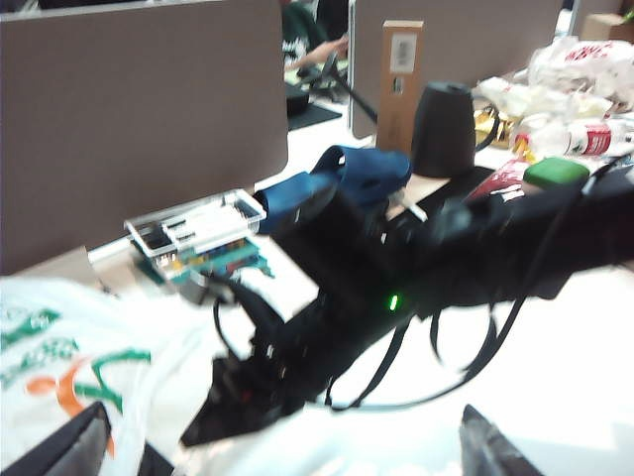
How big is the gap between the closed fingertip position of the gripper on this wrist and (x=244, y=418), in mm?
240

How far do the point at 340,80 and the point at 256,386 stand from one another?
2.272ft

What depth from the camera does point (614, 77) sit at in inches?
50.44

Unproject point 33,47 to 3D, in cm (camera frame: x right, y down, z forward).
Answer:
(-33.4, -22.0, 51.4)

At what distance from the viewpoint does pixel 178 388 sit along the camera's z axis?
483mm

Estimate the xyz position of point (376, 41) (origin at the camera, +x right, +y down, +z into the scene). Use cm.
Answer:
(10.5, -40.7, 92.7)

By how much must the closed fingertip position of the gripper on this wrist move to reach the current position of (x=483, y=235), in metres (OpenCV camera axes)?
(0.101, -0.040, 0.168)

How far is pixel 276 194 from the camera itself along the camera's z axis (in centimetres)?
76.1

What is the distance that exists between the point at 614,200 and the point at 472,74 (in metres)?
1.137

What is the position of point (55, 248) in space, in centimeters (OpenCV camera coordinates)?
(-37.1, 1.3, 62.3)

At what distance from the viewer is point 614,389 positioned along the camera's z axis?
1.576 feet

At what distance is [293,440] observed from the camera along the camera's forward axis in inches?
17.18

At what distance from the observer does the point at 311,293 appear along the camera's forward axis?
2.044 ft

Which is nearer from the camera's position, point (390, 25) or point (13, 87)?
point (13, 87)

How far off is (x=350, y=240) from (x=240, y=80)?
550 millimetres

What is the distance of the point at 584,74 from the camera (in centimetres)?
129.9

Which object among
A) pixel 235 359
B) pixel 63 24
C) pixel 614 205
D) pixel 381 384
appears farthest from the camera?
pixel 63 24

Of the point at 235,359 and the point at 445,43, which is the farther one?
the point at 445,43

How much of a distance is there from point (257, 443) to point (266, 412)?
15.4 cm

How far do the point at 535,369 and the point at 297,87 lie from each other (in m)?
1.048

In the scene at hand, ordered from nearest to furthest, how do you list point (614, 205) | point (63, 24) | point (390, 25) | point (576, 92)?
point (614, 205) < point (63, 24) < point (390, 25) < point (576, 92)

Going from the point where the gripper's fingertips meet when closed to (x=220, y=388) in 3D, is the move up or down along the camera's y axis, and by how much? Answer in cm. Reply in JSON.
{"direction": "down", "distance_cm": 6.7}

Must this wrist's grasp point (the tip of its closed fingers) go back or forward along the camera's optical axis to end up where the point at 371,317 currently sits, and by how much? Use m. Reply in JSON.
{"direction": "forward", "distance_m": 0.205}

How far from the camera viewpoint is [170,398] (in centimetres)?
47.4

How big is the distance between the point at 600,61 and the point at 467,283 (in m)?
1.412

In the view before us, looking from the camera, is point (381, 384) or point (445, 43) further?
point (445, 43)

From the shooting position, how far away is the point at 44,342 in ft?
1.148
